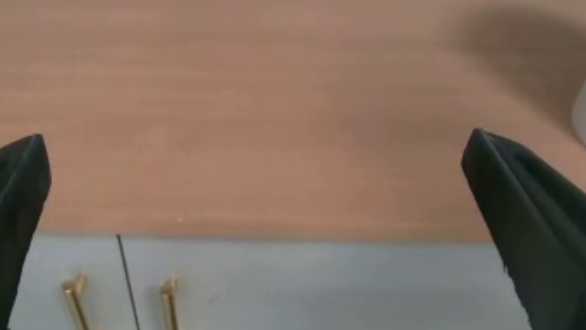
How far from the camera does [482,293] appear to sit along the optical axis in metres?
0.51

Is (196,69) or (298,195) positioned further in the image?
(196,69)

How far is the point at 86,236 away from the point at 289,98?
22.3 cm

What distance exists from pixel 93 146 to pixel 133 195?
68 millimetres

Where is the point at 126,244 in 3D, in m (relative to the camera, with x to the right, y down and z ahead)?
(-0.132, 0.063, 0.427)

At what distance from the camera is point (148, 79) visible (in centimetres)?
52.7

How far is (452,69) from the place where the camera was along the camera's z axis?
0.59 metres

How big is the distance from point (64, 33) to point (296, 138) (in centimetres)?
29.2

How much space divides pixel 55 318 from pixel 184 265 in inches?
6.46

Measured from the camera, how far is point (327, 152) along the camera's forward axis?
47.4 cm

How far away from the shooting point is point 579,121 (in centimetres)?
51.0

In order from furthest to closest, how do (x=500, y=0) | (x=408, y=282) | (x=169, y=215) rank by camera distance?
(x=500, y=0)
(x=408, y=282)
(x=169, y=215)

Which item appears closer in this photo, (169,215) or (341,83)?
(169,215)

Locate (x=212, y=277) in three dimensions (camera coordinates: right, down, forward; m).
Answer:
(-0.069, 0.096, 0.470)

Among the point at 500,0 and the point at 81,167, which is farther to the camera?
the point at 500,0

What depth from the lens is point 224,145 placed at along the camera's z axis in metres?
0.47

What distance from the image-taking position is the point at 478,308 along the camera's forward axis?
1.756 feet

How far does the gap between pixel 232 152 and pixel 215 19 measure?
0.752 ft

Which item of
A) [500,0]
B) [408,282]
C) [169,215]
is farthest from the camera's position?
[500,0]

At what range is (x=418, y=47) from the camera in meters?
0.62

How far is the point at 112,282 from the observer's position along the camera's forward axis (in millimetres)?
468

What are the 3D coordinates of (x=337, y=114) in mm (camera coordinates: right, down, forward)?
(38, -46, 515)

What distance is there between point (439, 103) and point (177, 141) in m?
0.25
